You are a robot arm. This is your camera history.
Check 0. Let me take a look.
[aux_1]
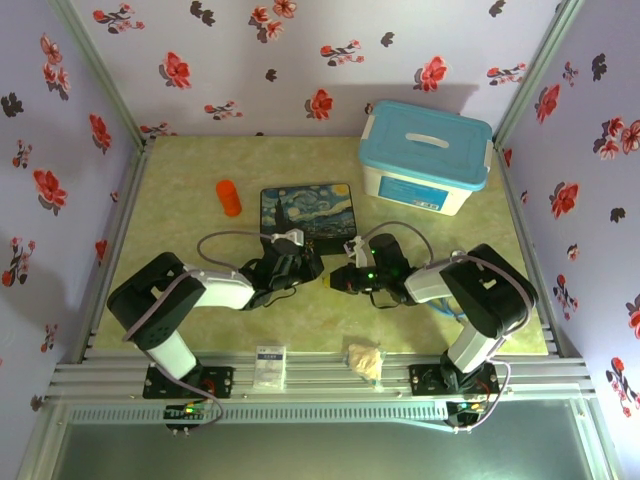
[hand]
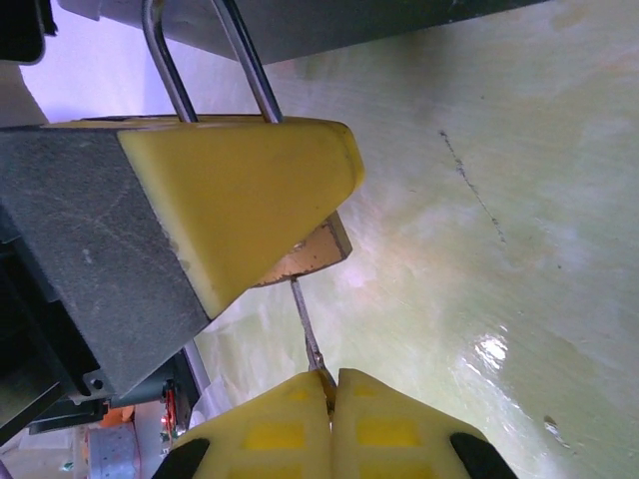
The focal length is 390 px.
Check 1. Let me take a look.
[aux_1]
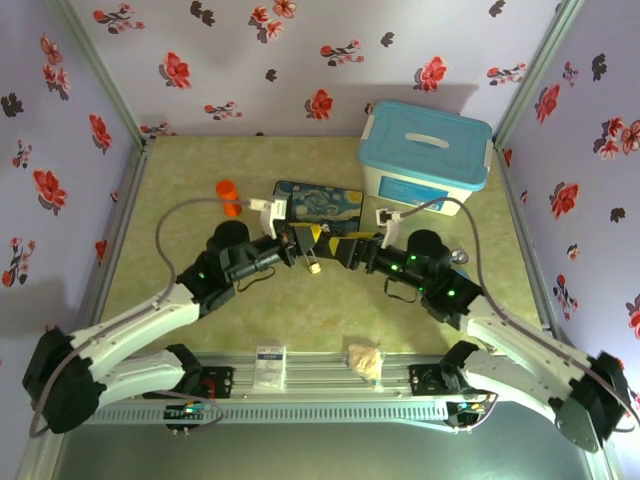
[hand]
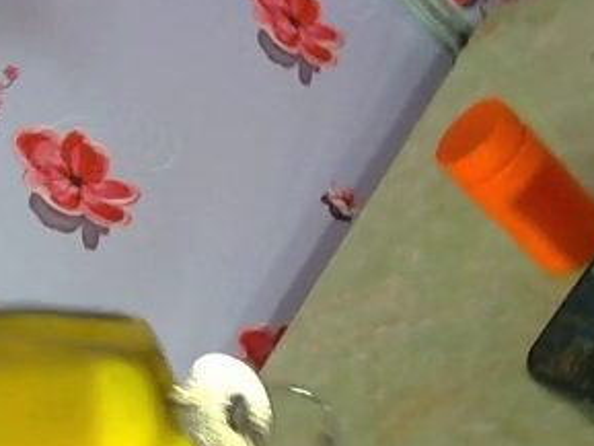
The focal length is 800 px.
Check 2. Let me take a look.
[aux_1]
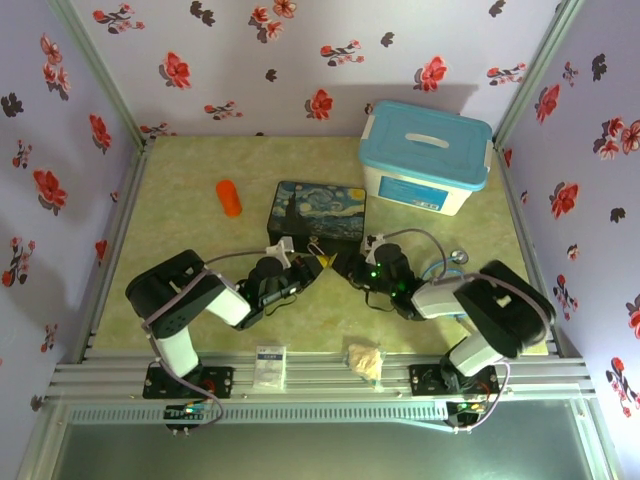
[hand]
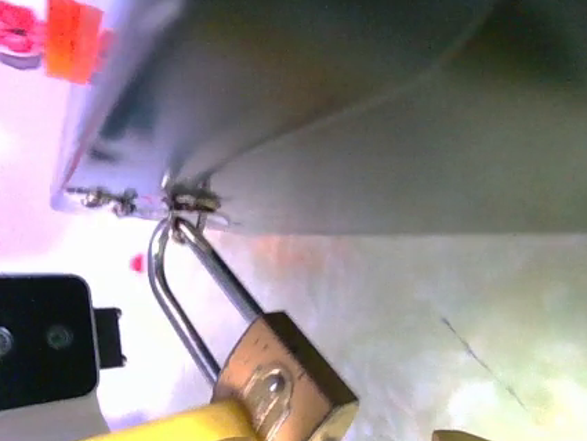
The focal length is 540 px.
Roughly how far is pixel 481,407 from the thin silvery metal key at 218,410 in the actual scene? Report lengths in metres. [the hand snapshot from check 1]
Straight line: 0.389 m.
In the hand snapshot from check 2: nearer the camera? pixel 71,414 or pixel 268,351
That's pixel 268,351.
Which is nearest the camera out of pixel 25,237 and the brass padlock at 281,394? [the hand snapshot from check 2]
Going with the brass padlock at 281,394.
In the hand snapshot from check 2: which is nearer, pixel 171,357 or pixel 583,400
Going with pixel 583,400.
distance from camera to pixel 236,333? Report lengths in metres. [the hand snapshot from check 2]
That's 0.334 m.
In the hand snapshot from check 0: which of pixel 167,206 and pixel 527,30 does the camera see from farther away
Pixel 527,30, by depth.
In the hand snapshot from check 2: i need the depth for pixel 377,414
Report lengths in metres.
0.190 m from the camera.
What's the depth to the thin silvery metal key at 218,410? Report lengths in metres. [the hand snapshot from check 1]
Its depth is about 0.116 m.
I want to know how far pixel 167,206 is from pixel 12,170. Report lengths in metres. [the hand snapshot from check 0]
That's roughly 0.030 m.
